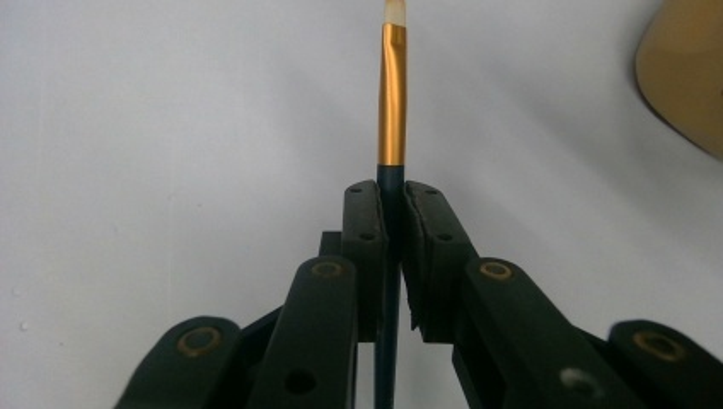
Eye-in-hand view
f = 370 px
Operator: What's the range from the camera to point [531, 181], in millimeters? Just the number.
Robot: 145
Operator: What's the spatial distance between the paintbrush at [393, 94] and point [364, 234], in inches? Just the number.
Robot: 1.2
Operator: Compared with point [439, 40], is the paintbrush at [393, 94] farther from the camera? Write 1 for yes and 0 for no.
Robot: 0
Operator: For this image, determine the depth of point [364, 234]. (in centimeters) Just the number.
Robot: 7.6
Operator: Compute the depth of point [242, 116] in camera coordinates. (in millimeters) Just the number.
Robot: 150
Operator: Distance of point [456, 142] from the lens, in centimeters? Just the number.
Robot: 14.7
